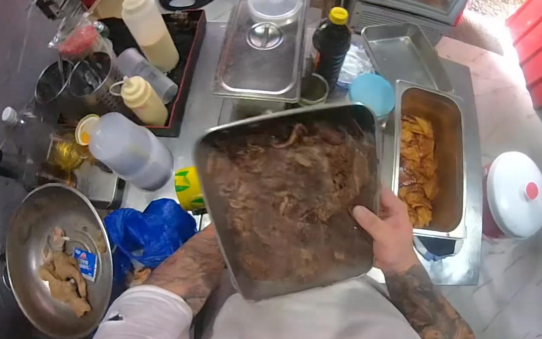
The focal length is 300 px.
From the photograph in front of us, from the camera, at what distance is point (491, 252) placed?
135.9 cm

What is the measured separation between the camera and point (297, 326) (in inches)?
11.35

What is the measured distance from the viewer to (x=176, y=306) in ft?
1.126

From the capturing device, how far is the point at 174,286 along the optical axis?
0.375 metres

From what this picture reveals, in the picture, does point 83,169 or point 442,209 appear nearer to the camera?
point 442,209

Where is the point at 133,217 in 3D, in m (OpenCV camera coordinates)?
(-0.263, 0.086, 0.522)

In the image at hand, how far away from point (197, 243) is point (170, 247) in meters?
0.116

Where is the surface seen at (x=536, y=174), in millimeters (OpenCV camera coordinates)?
(836, -1, 675)

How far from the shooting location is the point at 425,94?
636mm

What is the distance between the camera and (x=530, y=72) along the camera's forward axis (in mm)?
1580

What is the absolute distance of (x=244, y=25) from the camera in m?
0.610

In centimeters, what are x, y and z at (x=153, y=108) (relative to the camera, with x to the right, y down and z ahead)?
(-25.7, -13.4, 60.8)

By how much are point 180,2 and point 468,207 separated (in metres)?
2.009

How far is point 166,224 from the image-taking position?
543 mm

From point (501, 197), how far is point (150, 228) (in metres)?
0.888

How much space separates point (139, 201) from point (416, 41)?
85.9 centimetres

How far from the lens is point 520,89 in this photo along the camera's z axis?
161.1cm

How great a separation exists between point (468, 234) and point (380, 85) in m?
0.425

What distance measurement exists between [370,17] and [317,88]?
1.288 m
